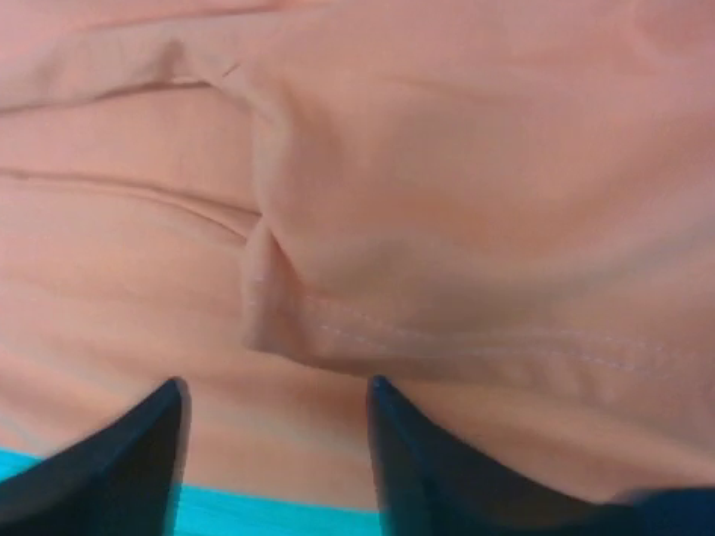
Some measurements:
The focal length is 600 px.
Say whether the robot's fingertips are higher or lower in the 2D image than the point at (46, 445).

Higher.

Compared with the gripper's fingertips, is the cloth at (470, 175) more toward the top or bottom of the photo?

Top.

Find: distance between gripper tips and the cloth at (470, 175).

Approx. 0.081 m.

